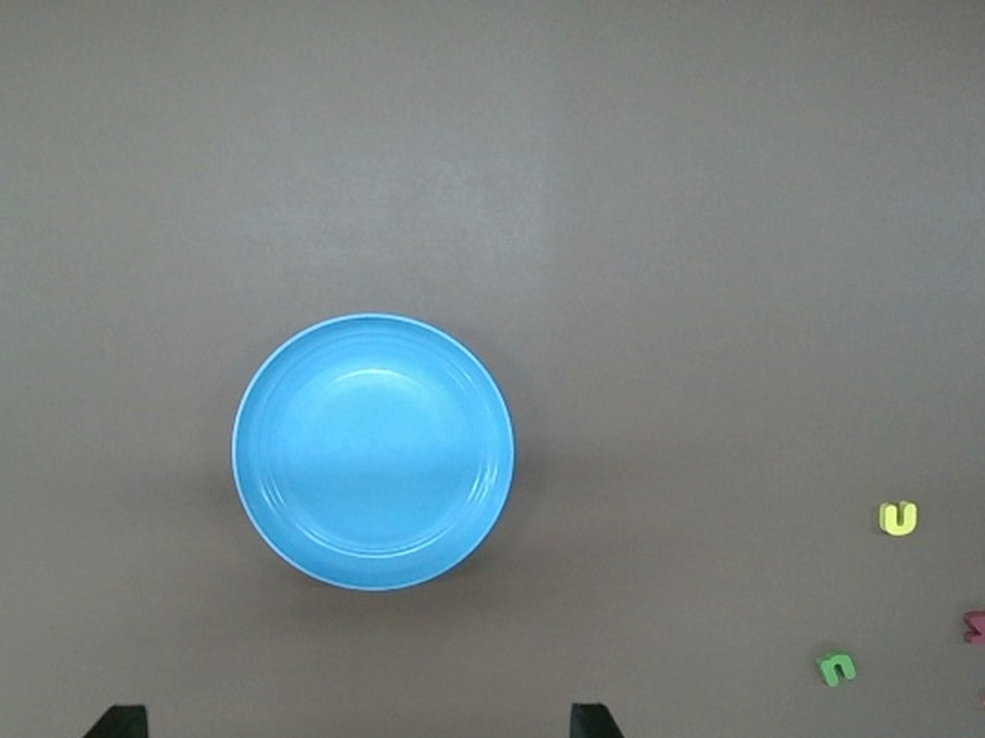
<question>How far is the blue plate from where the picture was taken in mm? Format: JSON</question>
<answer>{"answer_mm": 518}</answer>
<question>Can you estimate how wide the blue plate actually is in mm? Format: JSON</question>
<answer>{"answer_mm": 196}</answer>
